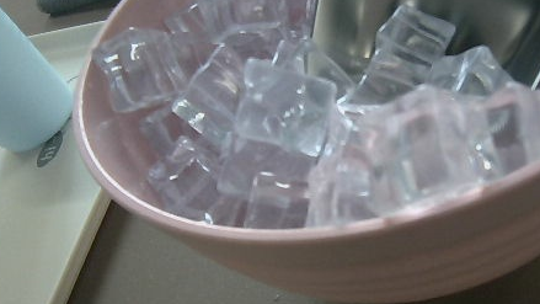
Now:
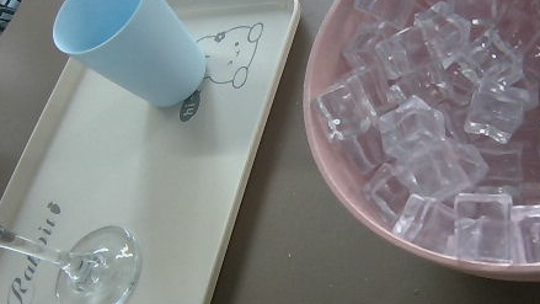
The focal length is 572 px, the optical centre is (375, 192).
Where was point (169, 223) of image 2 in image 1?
[2, 286]
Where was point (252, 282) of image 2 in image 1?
out of view
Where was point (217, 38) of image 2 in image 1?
hidden
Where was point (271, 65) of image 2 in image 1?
hidden
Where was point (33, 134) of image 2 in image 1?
out of view
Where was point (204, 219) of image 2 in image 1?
[43, 278]
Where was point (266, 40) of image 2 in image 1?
hidden
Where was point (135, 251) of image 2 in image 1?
out of view
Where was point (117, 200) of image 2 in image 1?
out of view
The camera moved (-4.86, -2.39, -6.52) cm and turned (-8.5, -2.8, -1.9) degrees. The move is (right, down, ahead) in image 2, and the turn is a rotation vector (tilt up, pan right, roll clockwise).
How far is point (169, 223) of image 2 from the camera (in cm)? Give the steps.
In image 1: (2, 286)
Lens distortion: small
With the camera's turn undone = (2, 286) rotated by (8.5, 2.8, 1.9) degrees = (43, 187)
Disparity in x = 43 - 169 = -126 px
Pixels from centre = 43 - 375 = -332 px
Depth = (focal length × move right - pixels from centre × move ahead) / disparity = (572 × (-4.86) - (-332) × (-6.52)) / (-126) = (-2779.92 - 2164.64) / (-126) = -4944.56 / (-126) = 39.2 cm
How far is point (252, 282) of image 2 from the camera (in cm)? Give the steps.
In image 1: out of view, so can't triangulate
Depth ≈ 34.7 cm
